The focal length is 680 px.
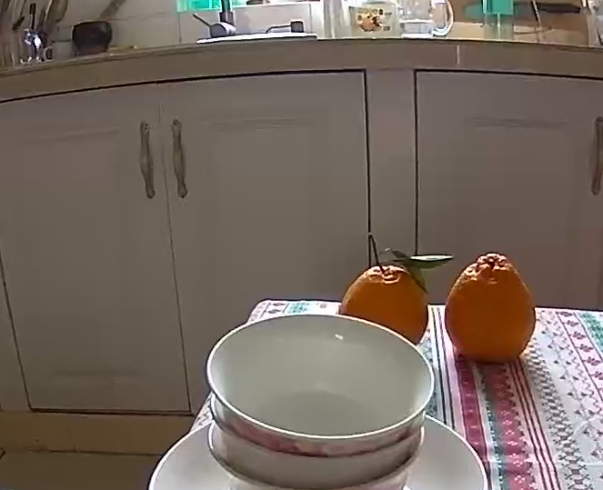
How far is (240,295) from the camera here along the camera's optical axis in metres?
1.326

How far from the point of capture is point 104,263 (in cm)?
132.2

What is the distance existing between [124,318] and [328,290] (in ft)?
1.386

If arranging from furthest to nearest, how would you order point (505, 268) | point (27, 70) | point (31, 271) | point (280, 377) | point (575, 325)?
point (31, 271) > point (27, 70) > point (575, 325) > point (505, 268) > point (280, 377)

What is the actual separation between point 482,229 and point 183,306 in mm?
605

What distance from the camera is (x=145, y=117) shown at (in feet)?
4.047

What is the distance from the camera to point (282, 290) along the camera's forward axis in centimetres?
131.8

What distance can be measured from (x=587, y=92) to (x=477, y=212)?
0.317m

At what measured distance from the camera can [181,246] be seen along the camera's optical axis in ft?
4.278

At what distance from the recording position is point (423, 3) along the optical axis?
1.294 meters

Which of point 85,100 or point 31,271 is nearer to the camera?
point 85,100

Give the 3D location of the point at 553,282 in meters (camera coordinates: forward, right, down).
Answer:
(1.278, 0.499, 0.063)

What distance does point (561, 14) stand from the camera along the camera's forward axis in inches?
60.20

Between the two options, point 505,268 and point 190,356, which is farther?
point 190,356

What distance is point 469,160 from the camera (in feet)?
4.024

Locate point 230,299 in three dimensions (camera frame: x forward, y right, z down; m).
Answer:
(1.331, -0.140, 0.107)

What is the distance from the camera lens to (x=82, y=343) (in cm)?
137.6

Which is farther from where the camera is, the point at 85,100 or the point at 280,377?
the point at 85,100

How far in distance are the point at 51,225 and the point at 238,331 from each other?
3.476 feet

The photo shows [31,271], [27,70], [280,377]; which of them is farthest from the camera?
[31,271]

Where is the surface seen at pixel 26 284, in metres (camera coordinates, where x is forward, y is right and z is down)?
(1.345, -0.576, 0.073)

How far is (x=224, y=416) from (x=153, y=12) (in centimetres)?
154.8

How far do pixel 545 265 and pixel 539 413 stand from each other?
0.823 metres
